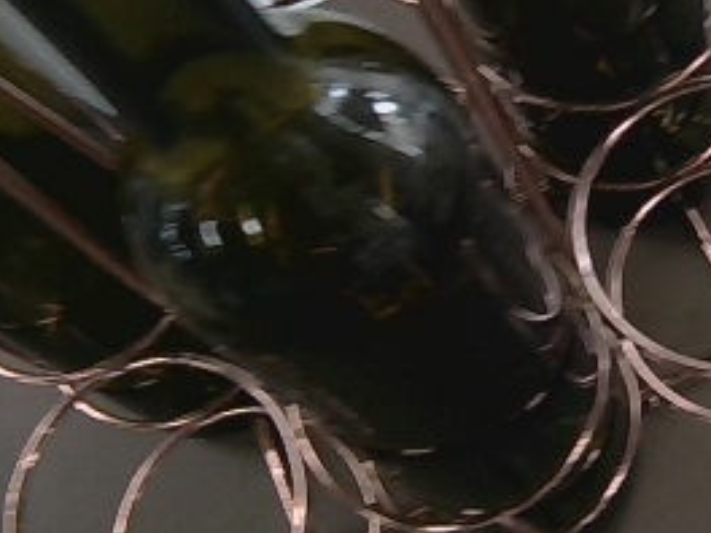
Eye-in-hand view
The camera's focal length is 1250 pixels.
- Give the depth of the point at [337, 240] relative to the camera.
(A) 132 mm (B) 233 mm
- B
- For my depth test, please say which of the point at [92, 356] and the point at [378, 402] is the farther object.
(A) the point at [378, 402] (B) the point at [92, 356]
- B
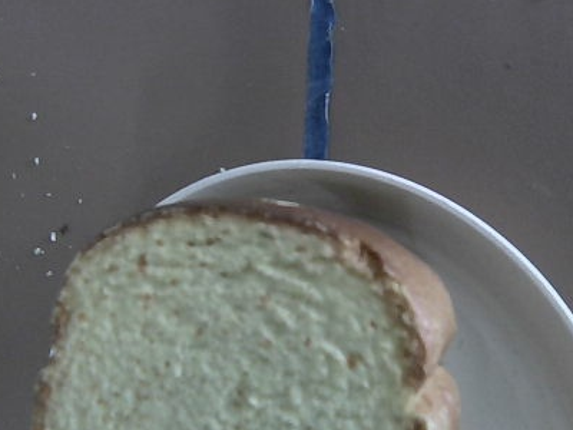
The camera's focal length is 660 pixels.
- Give the depth of the point at [85, 414] relative to the camera.
(A) 85 mm (B) 147 mm (C) 28 mm (D) 49 mm
- B
- For my depth test, please say which of the point at [514, 364] and the point at [40, 294] is the farther object.
(A) the point at [514, 364] (B) the point at [40, 294]
- B
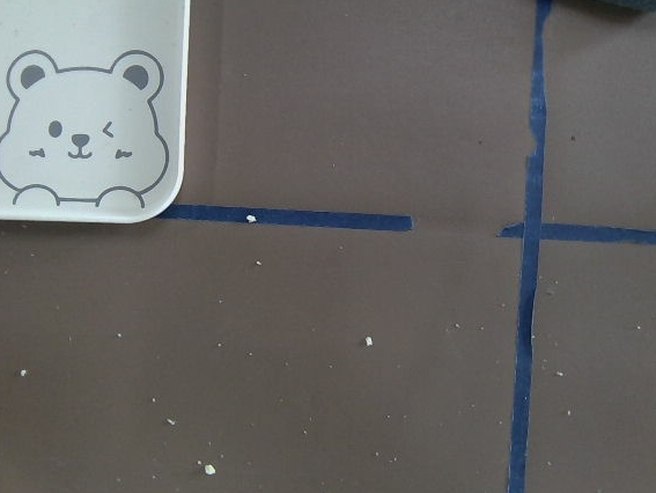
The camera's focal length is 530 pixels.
- Give the depth of the point at [390, 366] relative to the camera.
(A) 330 mm (B) 558 mm
- A
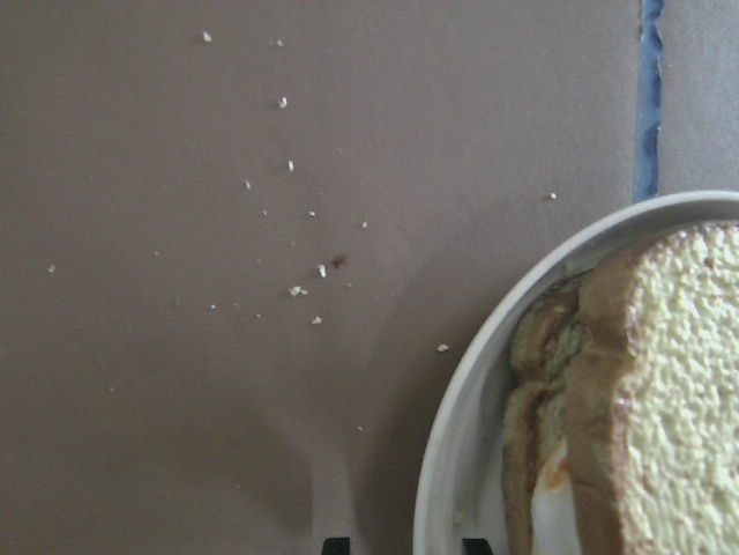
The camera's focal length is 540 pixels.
- Give the depth of the point at [47, 365] relative to the camera.
(A) 252 mm (B) 149 mm
- B
